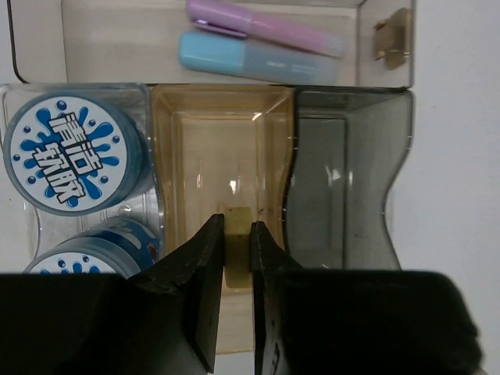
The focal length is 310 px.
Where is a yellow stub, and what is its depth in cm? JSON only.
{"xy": [237, 216], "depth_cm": 13.9}
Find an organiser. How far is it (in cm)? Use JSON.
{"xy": [86, 41], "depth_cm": 21.8}
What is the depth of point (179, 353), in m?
0.068
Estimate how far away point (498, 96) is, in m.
0.267
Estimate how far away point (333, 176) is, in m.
0.255
